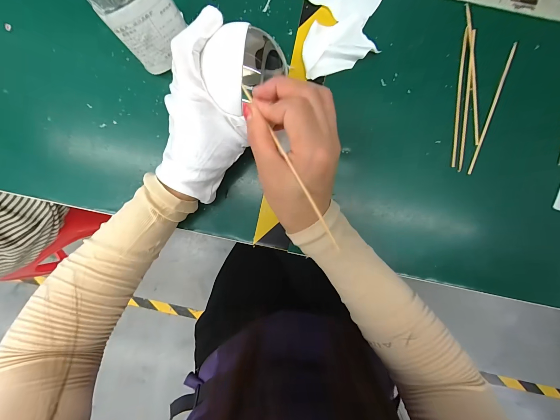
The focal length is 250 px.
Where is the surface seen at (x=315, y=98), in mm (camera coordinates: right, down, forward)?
(25, -79, 178)

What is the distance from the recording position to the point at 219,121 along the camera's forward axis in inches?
8.17

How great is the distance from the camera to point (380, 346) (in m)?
0.237

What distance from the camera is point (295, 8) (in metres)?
0.268

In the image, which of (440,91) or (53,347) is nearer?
(53,347)

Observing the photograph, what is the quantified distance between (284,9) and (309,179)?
215 millimetres

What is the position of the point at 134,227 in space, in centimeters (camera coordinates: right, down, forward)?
(-12.8, 1.5, 22.0)

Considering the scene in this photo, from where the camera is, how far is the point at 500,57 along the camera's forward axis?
0.268 metres

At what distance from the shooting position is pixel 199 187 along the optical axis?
228 millimetres

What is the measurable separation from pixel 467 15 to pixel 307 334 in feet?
1.332

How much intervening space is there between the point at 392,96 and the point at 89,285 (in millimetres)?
345

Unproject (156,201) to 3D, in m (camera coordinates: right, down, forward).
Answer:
(-0.108, -0.008, 0.220)

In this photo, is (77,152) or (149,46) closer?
(149,46)

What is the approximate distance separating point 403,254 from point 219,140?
0.861 meters

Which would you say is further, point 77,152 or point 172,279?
point 172,279

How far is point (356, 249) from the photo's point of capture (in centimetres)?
21.8

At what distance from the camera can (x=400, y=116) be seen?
26.7cm

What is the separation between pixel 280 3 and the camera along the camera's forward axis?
268mm

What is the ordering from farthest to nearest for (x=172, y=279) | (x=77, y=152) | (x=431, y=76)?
(x=172, y=279)
(x=77, y=152)
(x=431, y=76)

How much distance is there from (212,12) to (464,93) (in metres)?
0.261

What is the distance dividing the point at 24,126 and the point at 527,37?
740 millimetres

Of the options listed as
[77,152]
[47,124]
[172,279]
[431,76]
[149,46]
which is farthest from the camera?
[172,279]

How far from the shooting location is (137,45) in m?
0.220
